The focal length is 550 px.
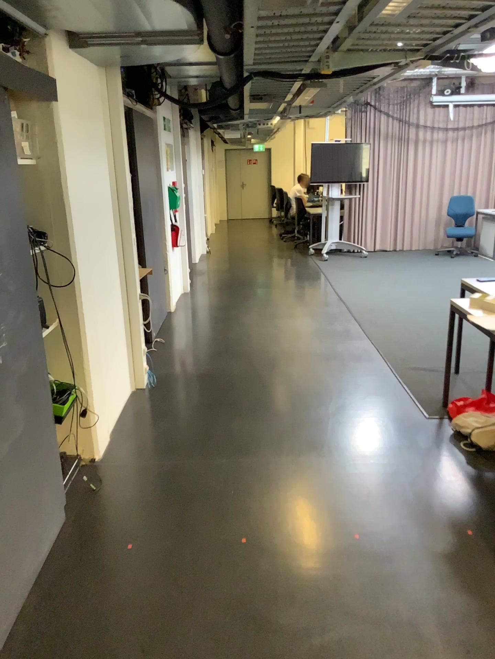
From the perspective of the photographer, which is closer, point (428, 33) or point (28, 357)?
point (28, 357)

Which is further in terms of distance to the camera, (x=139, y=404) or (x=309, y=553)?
(x=139, y=404)

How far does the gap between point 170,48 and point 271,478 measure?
2.24 meters

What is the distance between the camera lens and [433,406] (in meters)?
3.69

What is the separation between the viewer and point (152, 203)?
4918 mm

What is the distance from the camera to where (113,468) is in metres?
2.97

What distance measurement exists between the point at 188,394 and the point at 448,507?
6.49 feet

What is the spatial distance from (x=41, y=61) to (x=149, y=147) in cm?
240

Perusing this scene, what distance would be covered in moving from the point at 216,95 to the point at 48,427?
2255 millimetres

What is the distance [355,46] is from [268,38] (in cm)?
47

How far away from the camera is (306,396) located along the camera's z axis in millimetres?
3877

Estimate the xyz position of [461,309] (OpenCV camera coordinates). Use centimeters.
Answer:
(126, -8, 320)

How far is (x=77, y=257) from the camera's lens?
288 cm

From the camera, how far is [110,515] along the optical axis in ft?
8.47

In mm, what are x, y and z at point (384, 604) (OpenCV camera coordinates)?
(512, 1052, 2037)

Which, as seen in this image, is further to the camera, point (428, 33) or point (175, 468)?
point (175, 468)

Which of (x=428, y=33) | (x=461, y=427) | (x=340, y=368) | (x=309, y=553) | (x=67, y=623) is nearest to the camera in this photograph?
(x=67, y=623)

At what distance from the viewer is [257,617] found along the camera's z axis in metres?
1.99

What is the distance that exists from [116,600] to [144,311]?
2.50 meters

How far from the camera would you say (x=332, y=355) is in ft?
15.3

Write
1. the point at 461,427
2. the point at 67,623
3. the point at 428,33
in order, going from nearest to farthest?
the point at 67,623, the point at 428,33, the point at 461,427

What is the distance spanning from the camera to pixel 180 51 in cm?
273

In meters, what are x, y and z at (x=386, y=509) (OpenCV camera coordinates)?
(0.66, 0.89, 2.58)
